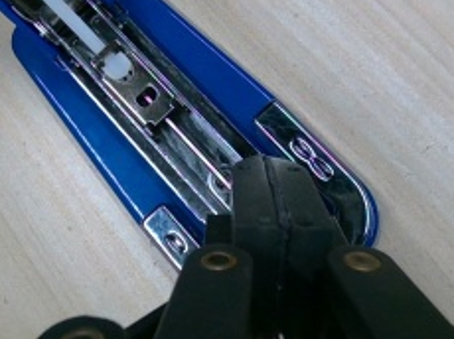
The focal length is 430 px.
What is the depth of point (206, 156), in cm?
12.7
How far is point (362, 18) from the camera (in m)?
0.140
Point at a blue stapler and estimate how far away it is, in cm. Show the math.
Pixel: (166, 113)
Edges: (84, 148), (197, 32)
Size in pixels = √((197 − 84)² + (148 − 32)²) = 162 px
Actual size ≈ 5.2 cm
Depth = focal length × actual size / size in pixels = 430 × 5.2 / 162 = 13.8 cm
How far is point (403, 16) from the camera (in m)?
0.138
